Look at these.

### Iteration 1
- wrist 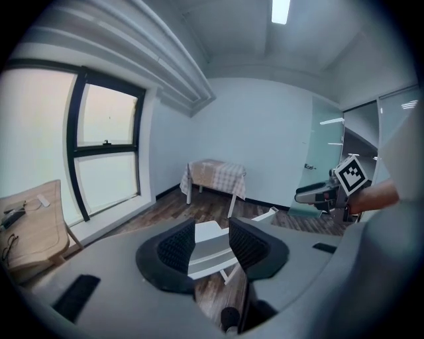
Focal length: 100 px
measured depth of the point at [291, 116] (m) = 1.44
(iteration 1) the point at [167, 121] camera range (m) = 1.42
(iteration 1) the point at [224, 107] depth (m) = 1.75

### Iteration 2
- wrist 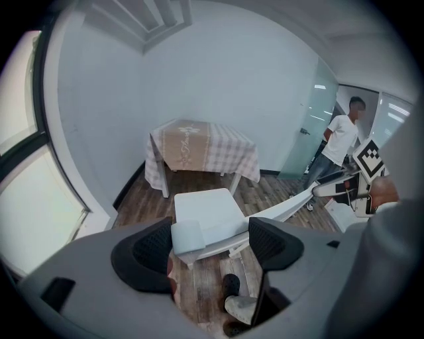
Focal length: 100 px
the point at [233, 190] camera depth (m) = 1.04
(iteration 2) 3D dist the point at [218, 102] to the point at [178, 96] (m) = 0.49
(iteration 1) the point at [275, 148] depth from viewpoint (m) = 1.64
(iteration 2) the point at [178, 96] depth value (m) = 1.00
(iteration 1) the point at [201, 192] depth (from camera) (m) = 2.10
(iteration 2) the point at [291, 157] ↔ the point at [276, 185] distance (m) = 0.59
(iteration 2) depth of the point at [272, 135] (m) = 1.42
